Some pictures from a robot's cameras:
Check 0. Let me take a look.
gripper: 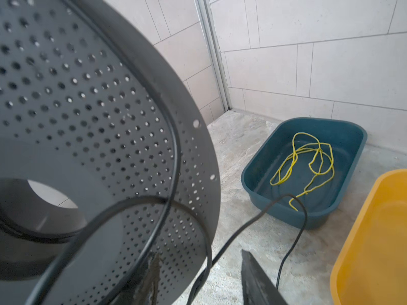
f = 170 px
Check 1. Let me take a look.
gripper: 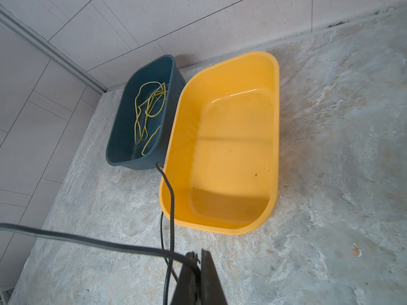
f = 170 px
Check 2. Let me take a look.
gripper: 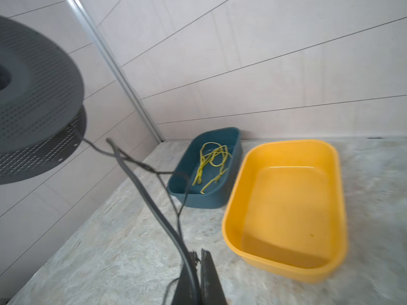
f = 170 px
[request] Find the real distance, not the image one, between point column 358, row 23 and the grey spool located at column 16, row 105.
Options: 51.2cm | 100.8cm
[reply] 51.2cm
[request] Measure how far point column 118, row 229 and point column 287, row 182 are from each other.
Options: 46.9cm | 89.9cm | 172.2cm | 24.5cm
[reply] 46.9cm
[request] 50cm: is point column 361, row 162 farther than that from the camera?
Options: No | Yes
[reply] No
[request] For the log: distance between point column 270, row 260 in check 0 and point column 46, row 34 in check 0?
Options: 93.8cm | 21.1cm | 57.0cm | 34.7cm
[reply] 34.7cm
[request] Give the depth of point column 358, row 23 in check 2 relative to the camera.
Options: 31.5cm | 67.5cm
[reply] 31.5cm
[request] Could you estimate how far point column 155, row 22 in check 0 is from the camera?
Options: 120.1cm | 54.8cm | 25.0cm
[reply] 54.8cm
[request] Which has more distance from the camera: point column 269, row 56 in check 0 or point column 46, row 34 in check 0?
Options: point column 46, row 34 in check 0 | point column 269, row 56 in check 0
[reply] point column 269, row 56 in check 0
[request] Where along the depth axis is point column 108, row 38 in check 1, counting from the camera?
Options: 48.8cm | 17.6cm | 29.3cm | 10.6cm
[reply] 48.8cm
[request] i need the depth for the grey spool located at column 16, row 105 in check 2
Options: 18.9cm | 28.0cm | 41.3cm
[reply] 18.9cm
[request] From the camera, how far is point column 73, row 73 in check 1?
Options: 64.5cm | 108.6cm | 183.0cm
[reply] 64.5cm
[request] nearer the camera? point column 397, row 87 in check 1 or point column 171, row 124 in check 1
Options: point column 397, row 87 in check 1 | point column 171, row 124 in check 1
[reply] point column 397, row 87 in check 1
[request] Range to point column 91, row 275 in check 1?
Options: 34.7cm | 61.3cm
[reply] 34.7cm
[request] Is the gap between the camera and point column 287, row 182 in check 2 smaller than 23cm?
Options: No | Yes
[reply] No
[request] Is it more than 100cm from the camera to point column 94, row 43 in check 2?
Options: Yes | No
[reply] No
